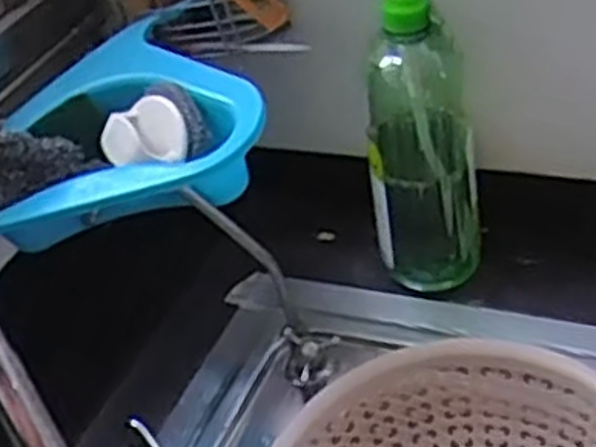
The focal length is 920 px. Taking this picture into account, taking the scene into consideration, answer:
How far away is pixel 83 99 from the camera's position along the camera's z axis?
0.715 metres

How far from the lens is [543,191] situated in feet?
2.770

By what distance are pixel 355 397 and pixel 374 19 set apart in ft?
1.081

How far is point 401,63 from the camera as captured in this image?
718mm

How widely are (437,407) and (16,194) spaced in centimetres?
36.5

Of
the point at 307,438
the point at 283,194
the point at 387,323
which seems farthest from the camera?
the point at 283,194

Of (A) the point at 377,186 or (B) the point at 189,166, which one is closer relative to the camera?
(B) the point at 189,166

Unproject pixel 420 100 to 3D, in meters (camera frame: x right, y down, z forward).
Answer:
(0.099, -0.099, 0.735)

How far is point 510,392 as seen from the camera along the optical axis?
2.393 feet

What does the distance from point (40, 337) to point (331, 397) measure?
0.322m

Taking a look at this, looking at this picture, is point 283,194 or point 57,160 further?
point 283,194

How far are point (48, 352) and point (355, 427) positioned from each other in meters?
0.332

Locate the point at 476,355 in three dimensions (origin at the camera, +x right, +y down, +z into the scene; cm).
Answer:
(14.1, 10.4, 71.5)

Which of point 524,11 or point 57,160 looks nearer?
point 57,160

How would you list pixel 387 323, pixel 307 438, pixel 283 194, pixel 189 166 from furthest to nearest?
pixel 283 194 > pixel 387 323 > pixel 307 438 > pixel 189 166

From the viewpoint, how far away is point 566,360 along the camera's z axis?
0.703 meters

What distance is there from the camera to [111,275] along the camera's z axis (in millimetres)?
866

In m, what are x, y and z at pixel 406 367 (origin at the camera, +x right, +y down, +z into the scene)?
(0.086, 0.115, 0.728)

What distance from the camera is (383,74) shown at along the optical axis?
0.725m

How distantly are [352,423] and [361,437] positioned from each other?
0.65 inches

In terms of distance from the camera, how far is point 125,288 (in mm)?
871

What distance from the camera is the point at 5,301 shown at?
86.6 centimetres

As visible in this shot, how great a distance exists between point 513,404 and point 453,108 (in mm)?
246
